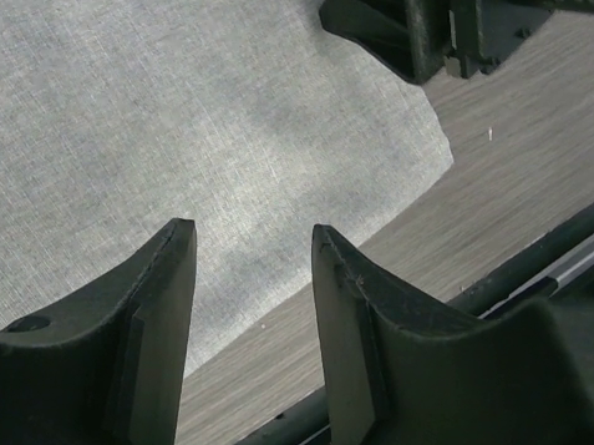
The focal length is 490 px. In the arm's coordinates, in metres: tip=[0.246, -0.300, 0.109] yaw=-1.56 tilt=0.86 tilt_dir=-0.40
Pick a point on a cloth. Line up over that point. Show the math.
Cloth: at (100, 57)
Spot straight below the gripper: (172, 191)
Error right in the image ≈ -0.031 m
Error up in the image ≈ 0.060 m
Image right, in the arm's axes = (cos(yaw), sin(yaw)) = (cos(-1.56), sin(-1.56)) = (0.011, -1.000)
Image up, in the arm's axes = (-sin(yaw), cos(yaw)) = (1.000, 0.011)
Move = error right · image right + error up · image up = -0.031 · (0.011, -1.000) + 0.060 · (1.000, 0.011) = (0.060, 0.032) m
New position = tip + move = (0.246, -0.300) + (0.060, 0.032) = (0.306, -0.268) m
Distance to move = √(0.060² + 0.032²) = 0.068 m
Lined up to begin with (within 0.02 m)? 0.068 ≥ 0.02, so no
